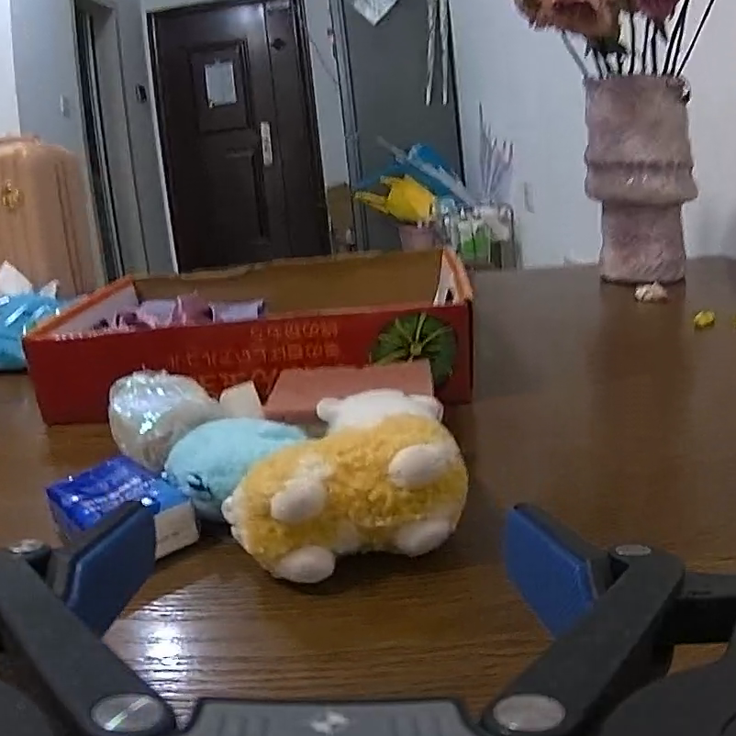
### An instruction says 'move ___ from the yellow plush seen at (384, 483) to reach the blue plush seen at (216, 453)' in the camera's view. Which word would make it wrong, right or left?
Right

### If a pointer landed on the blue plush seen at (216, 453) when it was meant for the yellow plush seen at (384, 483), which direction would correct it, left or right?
Right

